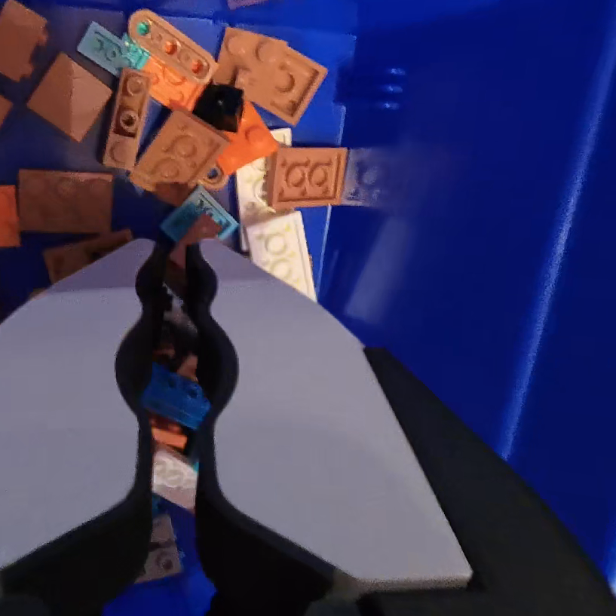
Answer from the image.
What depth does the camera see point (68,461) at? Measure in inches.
2.8in
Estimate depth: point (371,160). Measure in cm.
16.7cm
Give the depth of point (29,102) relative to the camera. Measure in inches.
5.4in
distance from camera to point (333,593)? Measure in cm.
6.7cm
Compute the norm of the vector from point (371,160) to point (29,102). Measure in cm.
8.9cm
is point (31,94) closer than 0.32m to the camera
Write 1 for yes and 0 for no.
1
